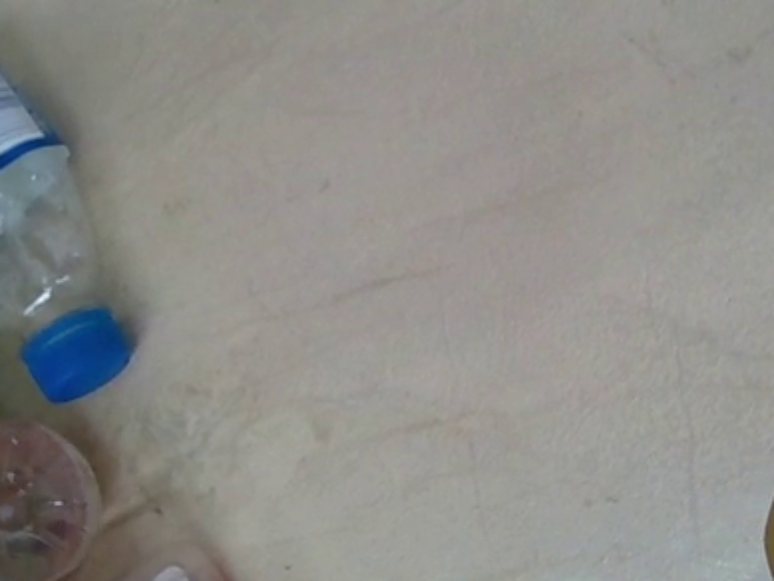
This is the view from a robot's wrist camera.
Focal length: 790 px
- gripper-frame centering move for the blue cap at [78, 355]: Left 9.6 cm, then down 7.9 cm.
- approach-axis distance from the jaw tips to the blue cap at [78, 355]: 13.2 cm.
